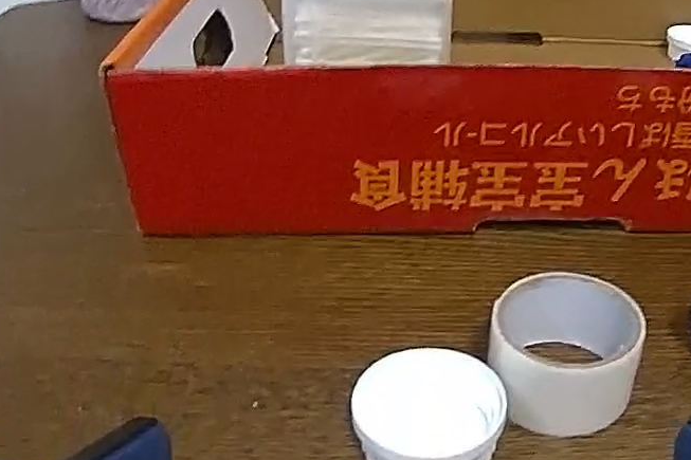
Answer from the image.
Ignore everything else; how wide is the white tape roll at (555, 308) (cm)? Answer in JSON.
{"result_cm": 4.2}

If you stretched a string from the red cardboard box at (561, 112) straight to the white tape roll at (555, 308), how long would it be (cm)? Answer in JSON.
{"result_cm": 7.2}

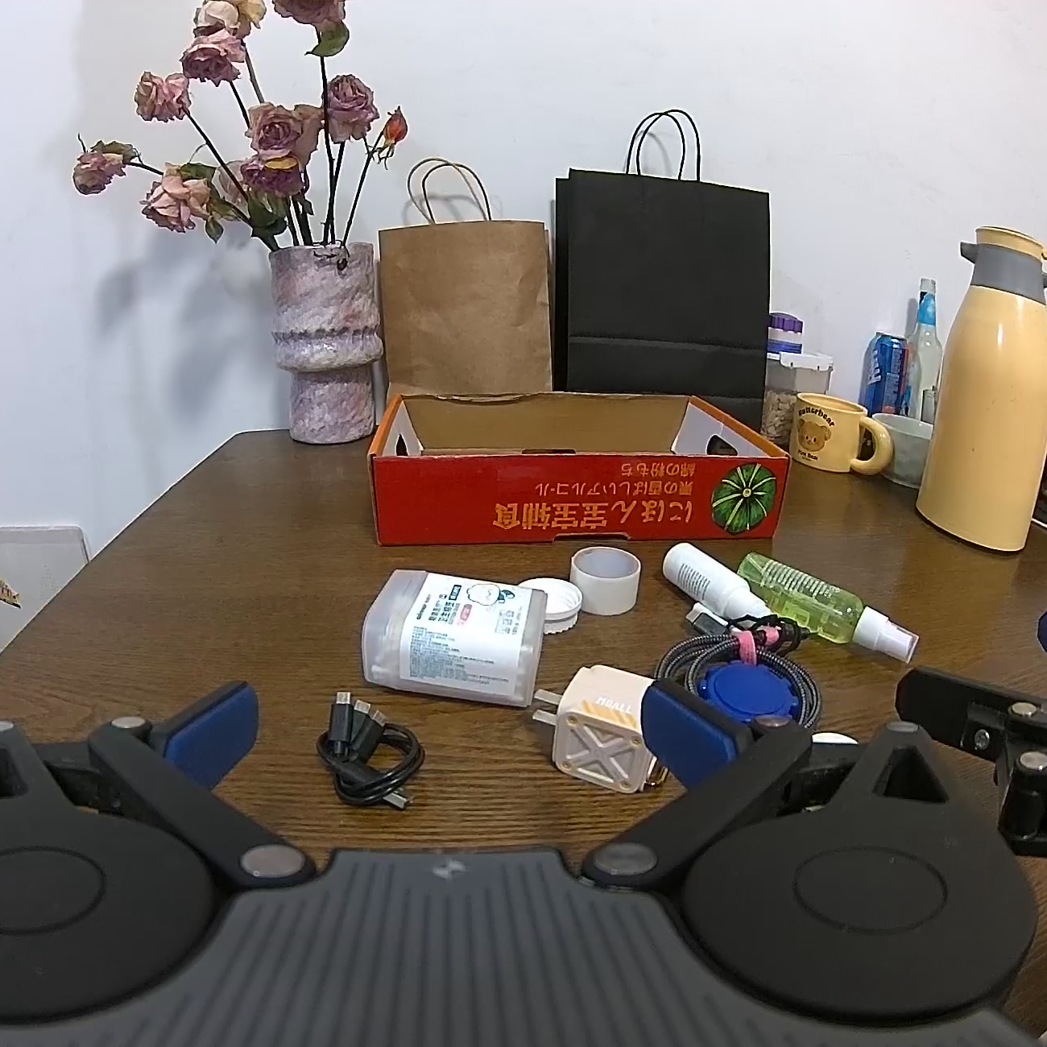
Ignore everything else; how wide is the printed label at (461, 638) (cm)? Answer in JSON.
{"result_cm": 5.5}

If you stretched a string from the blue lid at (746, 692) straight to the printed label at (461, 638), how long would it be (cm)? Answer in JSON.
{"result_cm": 14.3}

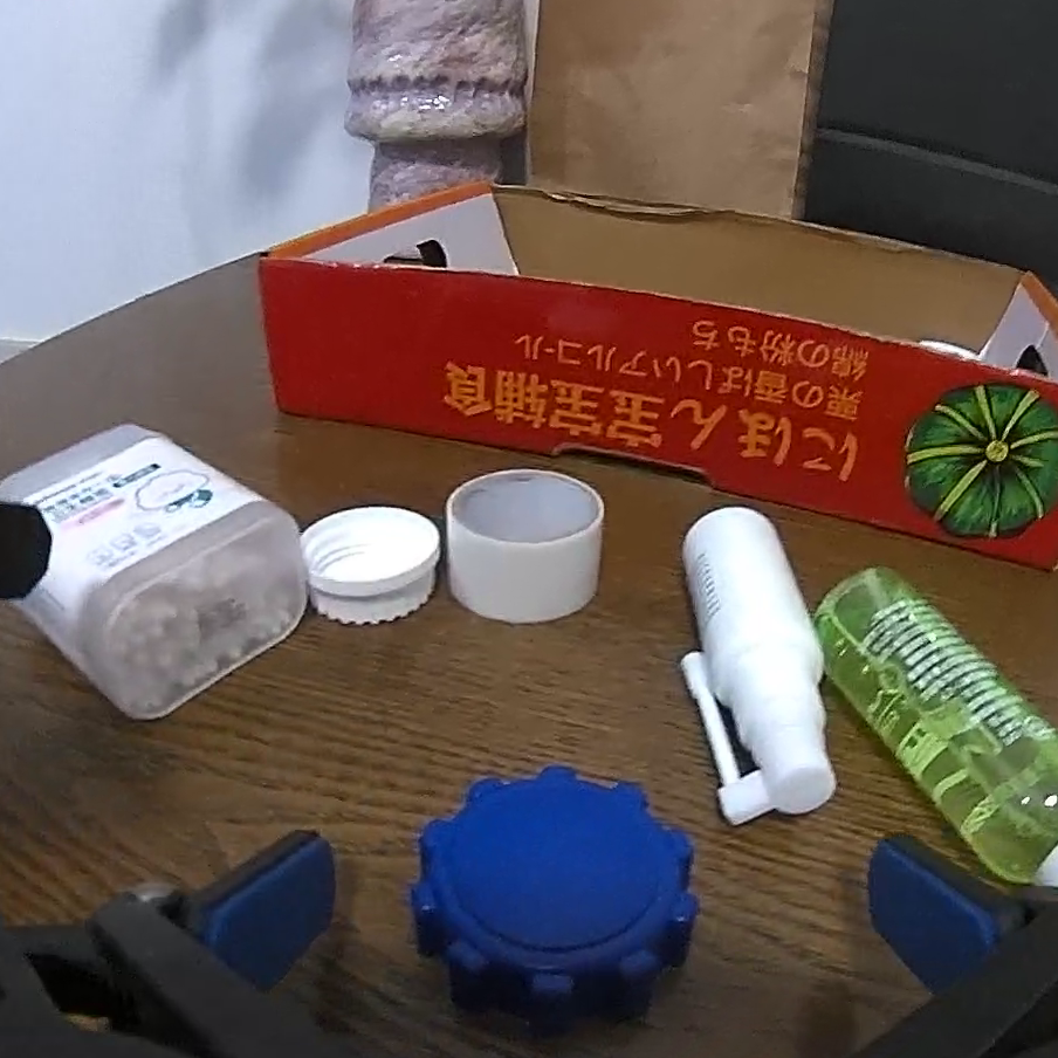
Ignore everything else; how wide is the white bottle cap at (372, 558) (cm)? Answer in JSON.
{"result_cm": 3.7}

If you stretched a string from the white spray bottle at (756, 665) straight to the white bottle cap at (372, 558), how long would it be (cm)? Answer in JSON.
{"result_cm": 11.0}

